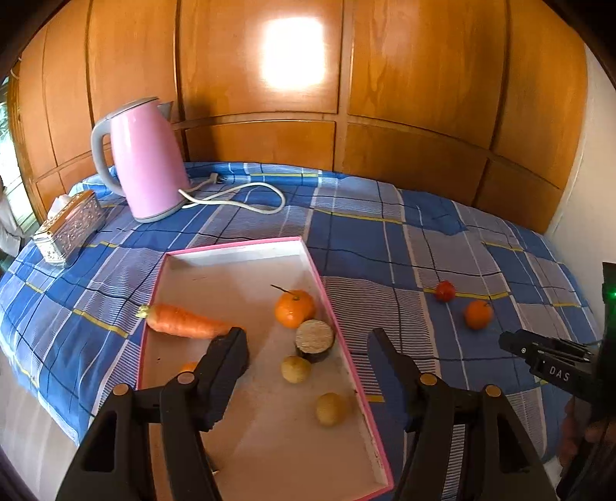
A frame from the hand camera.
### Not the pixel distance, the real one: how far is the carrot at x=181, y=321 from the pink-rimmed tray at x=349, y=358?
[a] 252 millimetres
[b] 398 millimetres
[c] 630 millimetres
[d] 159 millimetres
d

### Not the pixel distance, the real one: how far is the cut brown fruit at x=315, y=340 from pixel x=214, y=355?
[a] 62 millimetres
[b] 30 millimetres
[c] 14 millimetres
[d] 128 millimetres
d

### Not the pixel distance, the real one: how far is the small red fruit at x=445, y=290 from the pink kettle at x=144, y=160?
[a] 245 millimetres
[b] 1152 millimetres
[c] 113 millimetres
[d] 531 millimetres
d

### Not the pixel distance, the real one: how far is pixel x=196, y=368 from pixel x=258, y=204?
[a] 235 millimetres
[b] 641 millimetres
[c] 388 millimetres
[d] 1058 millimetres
c

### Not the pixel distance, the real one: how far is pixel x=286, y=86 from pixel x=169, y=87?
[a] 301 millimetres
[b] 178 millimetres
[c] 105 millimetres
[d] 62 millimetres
a

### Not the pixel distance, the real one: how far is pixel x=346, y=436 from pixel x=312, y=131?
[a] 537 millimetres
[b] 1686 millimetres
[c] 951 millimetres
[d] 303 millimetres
a

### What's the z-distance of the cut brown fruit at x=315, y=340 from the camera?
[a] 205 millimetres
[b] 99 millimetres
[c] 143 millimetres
a

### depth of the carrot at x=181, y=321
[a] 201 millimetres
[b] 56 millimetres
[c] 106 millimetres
a

